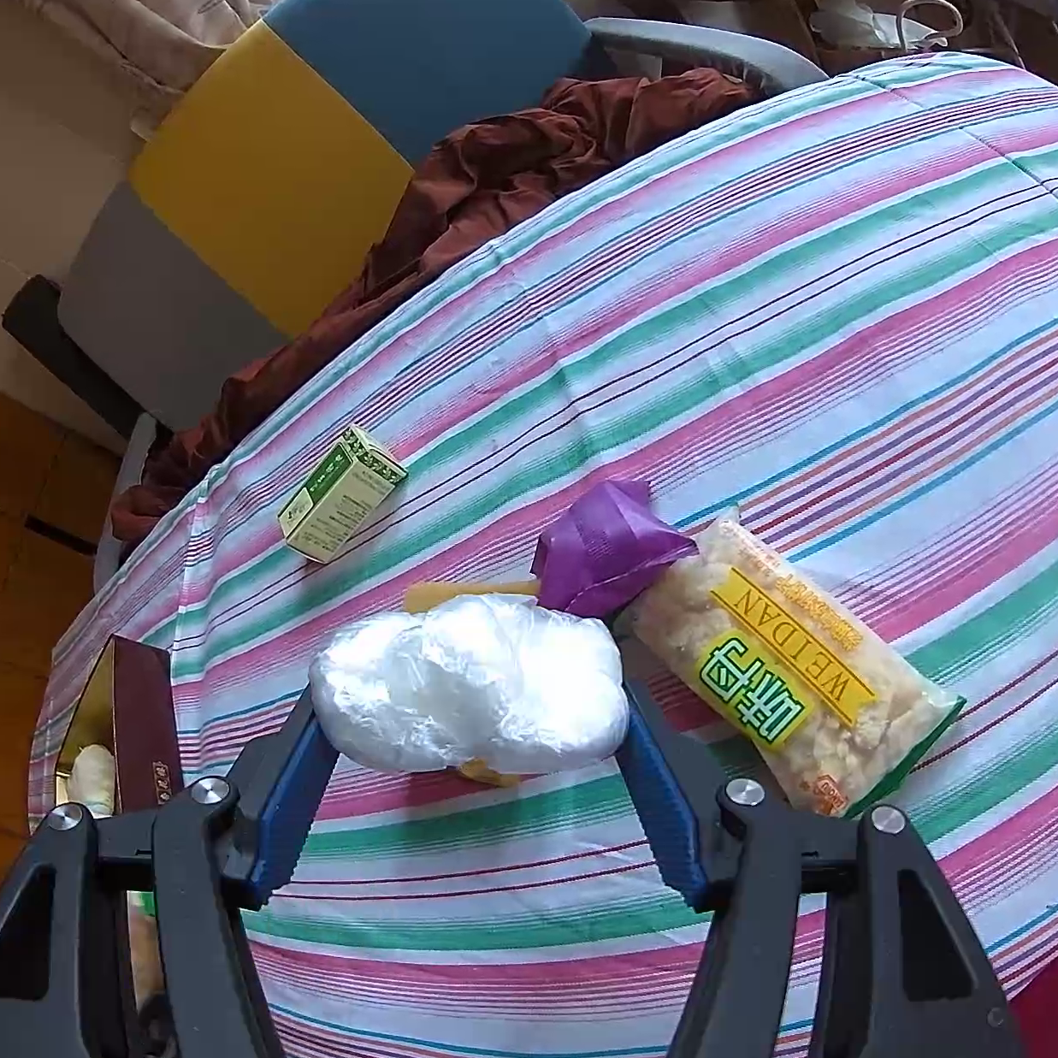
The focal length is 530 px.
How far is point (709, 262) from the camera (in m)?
0.21
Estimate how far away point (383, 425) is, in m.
0.31
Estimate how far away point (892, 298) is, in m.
0.15
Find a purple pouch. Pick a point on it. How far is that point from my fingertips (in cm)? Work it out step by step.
Where the fingertips would meet: pixel (480, 690), depth ~ 12.9 cm
Purple pouch: pixel (603, 557), depth ~ 15.3 cm
Ahead = object depth - fingertip depth = 15.3 - 12.9 = 2.4 cm
Right of the fingertips ~ 3.7 cm
Down from the fingertips ~ -3.3 cm
Total distance = sqrt(ahead**2 + right**2 + down**2) = sqrt(2.4**2 + 3.7**2 + (-3.3)**2) = 5.5 cm
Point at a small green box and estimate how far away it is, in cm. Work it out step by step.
Location: (342, 505)
Opposite edges: (310, 476), (369, 522)
Apparent size = sqrt((369 - 310)**2 + (522 - 476)**2) = 75 px
Actual size ~ 4.2 cm
Depth = focal length * actual size / apparent size = 530 * 4.2 / 75 = 29.7 cm
